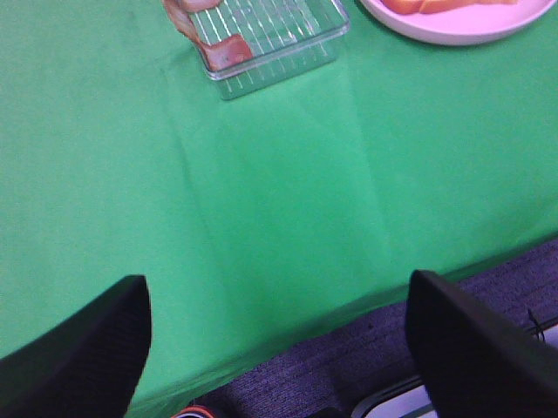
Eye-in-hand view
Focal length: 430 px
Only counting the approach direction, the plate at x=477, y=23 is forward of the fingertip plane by 34.5 cm.
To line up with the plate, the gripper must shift right.
